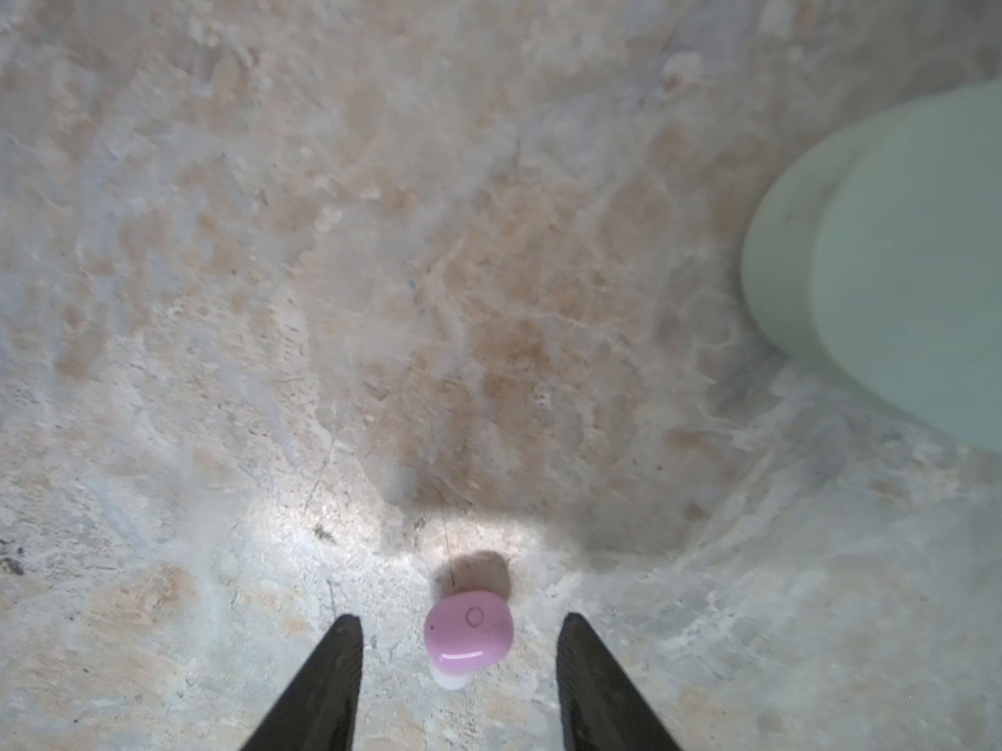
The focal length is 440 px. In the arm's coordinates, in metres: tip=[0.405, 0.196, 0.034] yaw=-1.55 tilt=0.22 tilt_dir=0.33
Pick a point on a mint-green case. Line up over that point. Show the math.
Mint-green case: at (946, 265)
Where the gripper would land: (461, 592)
Error right in the image ≈ 0.071 m
Error up in the image ≈ 0.073 m
Image right, in the arm's axes = (cos(yaw), sin(yaw)) = (cos(-1.55), sin(-1.55)) = (0.021, -1.000)
Image up, in the arm's axes = (-sin(yaw), cos(yaw)) = (1.000, 0.021)
Move = error right * image right + error up * image up = 0.071 * (0.021, -1.000) + 0.073 * (1.000, 0.021) = (0.074, -0.069) m
Goal = tip + move = (0.405, 0.196) + (0.074, -0.069) = (0.479, 0.127) m
Distance to move = sqrt(0.074^2 + (-0.069)^2) = 0.101 m
Lined up before the move (within 0.02 m)? 0.101 >= 0.02, so no
